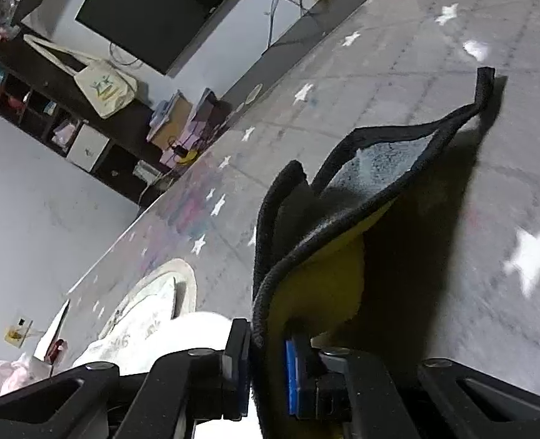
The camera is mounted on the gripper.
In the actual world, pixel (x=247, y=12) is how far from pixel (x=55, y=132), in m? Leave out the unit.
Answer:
1.3
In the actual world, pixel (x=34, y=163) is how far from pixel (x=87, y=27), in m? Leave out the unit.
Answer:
0.8
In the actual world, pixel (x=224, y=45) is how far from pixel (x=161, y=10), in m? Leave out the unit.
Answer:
0.4
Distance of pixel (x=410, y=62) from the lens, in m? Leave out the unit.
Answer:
0.3
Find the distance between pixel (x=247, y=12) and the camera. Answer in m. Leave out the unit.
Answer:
2.2
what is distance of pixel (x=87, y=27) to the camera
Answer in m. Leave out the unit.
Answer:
2.3
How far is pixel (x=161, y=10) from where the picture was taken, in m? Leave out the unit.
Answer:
2.2
